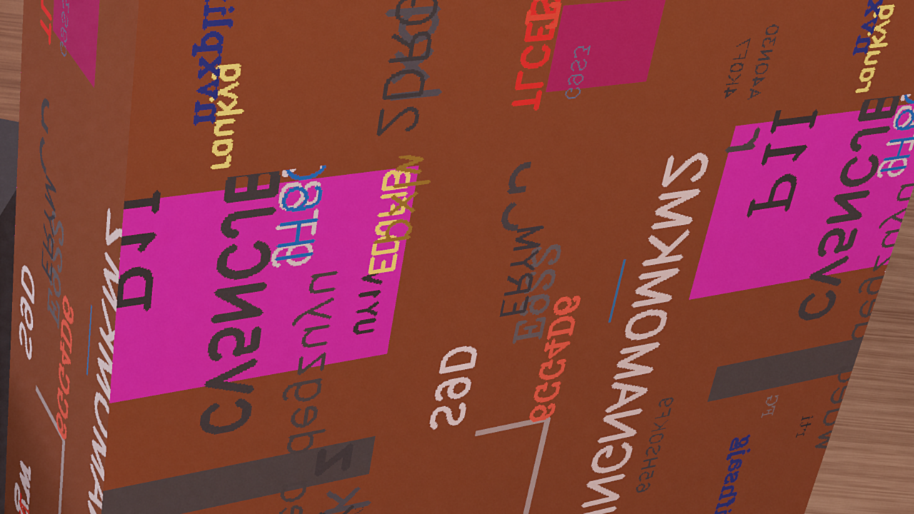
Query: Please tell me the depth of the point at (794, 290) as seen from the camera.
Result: 40.1 centimetres
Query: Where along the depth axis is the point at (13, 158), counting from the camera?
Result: 44.4 centimetres
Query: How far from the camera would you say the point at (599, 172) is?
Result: 35.2 centimetres
